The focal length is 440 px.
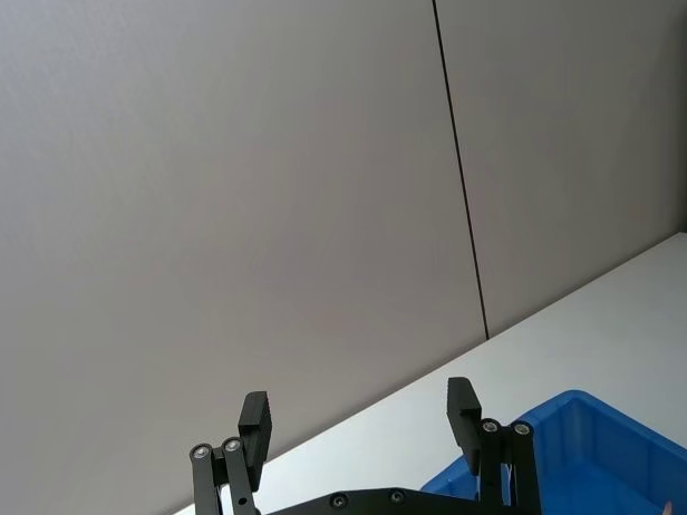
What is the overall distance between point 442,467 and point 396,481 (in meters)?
0.05

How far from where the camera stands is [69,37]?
325 mm

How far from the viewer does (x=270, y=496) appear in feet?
1.38

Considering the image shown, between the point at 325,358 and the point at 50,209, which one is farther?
the point at 325,358

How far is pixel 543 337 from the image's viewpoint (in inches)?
22.00

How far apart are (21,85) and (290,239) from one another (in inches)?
9.61

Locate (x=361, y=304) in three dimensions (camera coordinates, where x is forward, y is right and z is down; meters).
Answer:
(0.491, 0.020, 0.053)

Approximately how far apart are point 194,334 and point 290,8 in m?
0.31

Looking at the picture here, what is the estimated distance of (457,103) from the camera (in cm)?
49.1

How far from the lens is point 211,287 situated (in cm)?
41.2

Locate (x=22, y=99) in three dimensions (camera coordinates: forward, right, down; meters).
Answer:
(0.320, -0.237, -0.116)

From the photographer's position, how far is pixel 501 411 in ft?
1.51

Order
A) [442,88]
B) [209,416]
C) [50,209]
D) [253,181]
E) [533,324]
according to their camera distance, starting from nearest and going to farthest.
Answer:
1. [50,209]
2. [253,181]
3. [209,416]
4. [442,88]
5. [533,324]

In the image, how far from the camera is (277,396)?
46.6 centimetres

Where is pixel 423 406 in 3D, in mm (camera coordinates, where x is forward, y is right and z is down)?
(493, 89, 167)

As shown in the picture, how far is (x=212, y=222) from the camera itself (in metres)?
0.40

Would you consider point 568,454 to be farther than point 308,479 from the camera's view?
No

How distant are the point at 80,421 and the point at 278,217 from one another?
0.822ft

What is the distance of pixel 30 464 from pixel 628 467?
0.49 m

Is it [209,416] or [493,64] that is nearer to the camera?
[209,416]

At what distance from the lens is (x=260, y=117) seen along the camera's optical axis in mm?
400

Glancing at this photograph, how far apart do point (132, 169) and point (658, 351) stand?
576 mm

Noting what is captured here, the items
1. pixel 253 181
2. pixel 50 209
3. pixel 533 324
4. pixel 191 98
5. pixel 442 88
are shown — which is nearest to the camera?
pixel 50 209
